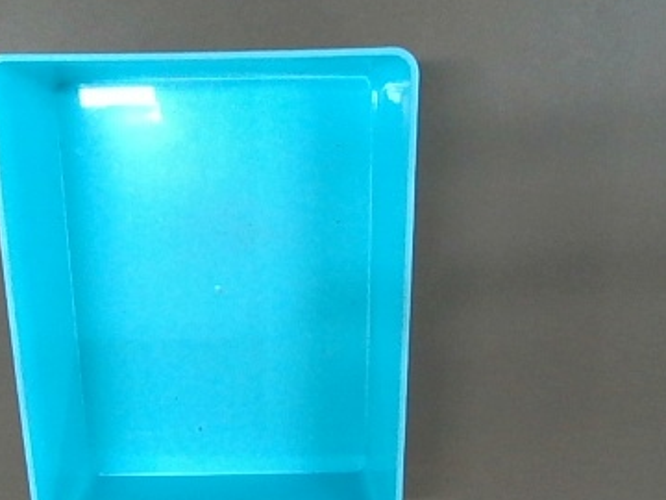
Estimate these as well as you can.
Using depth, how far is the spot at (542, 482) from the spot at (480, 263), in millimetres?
approximately 192 mm
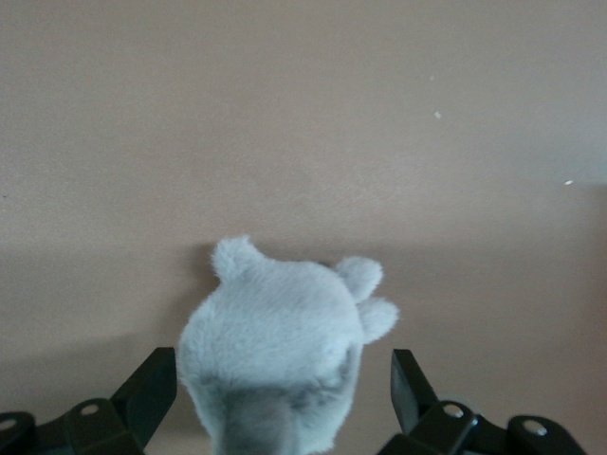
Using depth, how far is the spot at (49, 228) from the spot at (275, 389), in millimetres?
approximately 129 mm
